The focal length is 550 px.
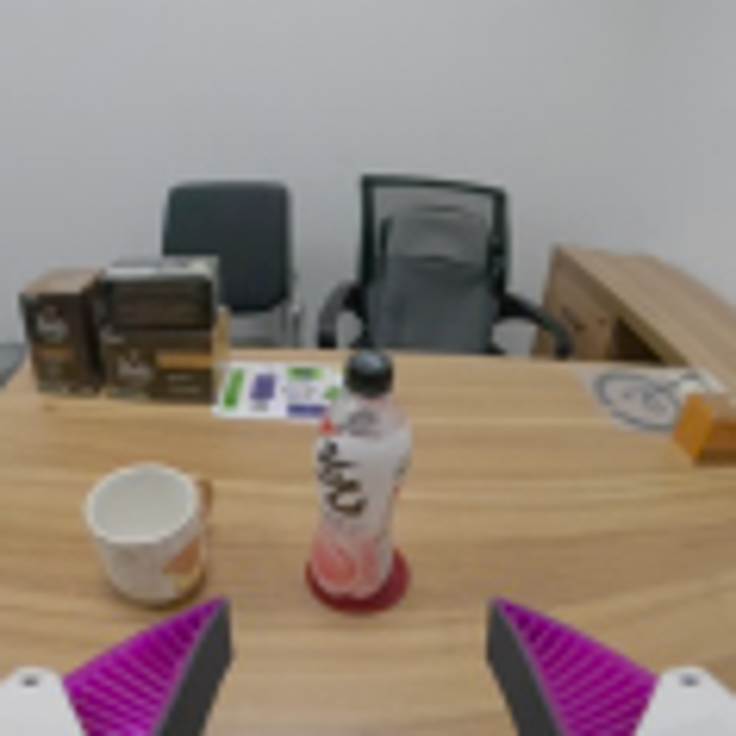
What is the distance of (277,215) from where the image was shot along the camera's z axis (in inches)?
59.98

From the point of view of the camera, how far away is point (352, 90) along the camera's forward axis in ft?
5.232

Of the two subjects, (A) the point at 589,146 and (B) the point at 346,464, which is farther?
(A) the point at 589,146

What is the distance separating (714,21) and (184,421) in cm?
183.9

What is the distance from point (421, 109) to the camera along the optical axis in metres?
1.642

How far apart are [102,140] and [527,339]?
172.1cm

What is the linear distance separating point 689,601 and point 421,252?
108.3 centimetres

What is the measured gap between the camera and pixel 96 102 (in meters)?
1.505

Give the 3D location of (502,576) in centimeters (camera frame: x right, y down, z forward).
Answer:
(12.2, 18.7, 45.9)

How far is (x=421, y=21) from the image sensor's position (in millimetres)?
1494

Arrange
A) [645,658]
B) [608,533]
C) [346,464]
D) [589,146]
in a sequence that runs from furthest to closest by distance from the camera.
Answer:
[589,146]
[608,533]
[645,658]
[346,464]

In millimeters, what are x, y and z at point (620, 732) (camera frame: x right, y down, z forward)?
(49, 69, 79)

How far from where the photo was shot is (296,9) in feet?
4.744

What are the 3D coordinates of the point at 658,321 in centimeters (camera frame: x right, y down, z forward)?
(63.9, -11.2, 108.3)

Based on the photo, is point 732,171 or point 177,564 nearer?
point 177,564

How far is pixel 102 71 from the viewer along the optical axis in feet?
4.771

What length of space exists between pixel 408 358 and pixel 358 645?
1.622 feet

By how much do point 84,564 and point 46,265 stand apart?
1716 millimetres

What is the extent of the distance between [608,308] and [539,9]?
3.606 feet

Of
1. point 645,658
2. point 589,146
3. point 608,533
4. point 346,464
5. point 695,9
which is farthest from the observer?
point 589,146

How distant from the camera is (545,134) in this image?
1699 mm

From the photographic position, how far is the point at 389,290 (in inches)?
53.32
